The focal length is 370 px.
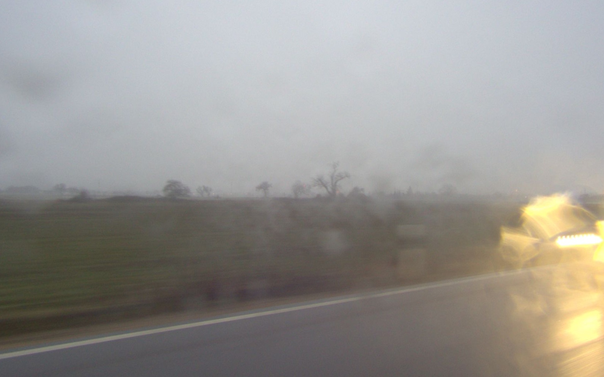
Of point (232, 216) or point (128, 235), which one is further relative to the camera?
point (232, 216)

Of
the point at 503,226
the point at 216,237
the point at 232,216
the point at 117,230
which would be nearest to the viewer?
the point at 216,237

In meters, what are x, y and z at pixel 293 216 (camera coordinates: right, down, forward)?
(-0.86, 2.82, 38.90)

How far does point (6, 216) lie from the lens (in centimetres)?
3320

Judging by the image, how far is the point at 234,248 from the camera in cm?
1672

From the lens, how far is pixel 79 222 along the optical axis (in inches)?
1128

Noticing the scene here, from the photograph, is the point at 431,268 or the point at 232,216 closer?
the point at 431,268

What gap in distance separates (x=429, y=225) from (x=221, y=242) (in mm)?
19486

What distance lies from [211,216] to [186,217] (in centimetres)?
276

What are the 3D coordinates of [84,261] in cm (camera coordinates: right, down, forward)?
(-791, 254, 1330)

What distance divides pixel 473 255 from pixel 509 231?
758 inches

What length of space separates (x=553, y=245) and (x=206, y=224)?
22.7m

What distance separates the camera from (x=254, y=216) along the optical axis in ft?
129

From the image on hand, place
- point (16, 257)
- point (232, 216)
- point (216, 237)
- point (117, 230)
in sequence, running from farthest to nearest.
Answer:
point (232, 216), point (117, 230), point (216, 237), point (16, 257)

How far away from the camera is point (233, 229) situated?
2503cm

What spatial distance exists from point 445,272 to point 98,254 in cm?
1281

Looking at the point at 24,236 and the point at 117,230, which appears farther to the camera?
the point at 117,230

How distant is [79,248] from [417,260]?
44.4 ft

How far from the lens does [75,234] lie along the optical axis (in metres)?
21.3

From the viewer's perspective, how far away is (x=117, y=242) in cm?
1734

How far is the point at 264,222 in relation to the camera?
32.0 meters

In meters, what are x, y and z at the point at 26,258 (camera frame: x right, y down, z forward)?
(-9.95, 2.45, 13.19)

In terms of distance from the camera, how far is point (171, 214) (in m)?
39.6
